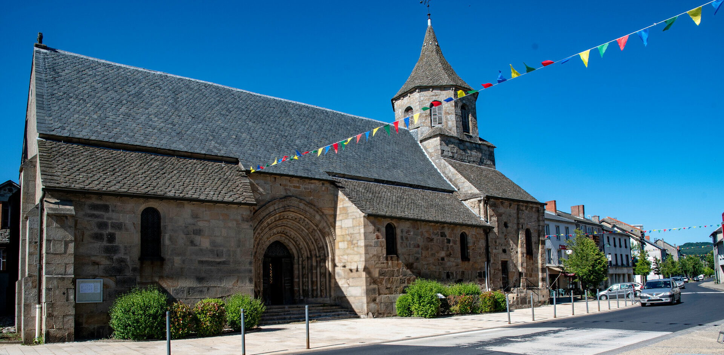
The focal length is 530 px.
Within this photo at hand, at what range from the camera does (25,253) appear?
14.5 meters

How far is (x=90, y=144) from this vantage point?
1557cm

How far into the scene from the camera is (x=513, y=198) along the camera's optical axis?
85.5 ft

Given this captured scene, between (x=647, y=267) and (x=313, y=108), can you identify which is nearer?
(x=313, y=108)

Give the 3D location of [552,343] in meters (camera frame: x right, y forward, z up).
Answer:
(3.82, 10.73, -3.33)

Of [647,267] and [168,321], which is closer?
[168,321]

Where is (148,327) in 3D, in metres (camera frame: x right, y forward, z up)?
(-5.08, 12.73, -3.56)

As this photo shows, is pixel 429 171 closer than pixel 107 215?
No

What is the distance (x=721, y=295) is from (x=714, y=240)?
52.9m

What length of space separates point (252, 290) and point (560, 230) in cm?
3775

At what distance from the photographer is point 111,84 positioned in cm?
1838

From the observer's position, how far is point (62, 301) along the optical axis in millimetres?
12641

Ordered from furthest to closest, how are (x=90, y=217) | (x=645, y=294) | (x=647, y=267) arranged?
(x=647, y=267), (x=645, y=294), (x=90, y=217)

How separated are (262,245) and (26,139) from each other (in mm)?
9833

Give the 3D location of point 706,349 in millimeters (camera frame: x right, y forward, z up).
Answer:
(6010, 9336, -2994)

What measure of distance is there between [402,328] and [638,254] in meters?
59.6

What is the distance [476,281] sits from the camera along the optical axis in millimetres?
23516

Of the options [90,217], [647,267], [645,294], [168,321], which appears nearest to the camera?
[168,321]

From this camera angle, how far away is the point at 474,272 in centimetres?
2353

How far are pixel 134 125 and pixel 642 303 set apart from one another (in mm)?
21505

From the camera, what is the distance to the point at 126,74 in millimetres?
19359

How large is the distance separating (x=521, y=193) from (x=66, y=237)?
21.4 meters

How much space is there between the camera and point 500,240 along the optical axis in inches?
991
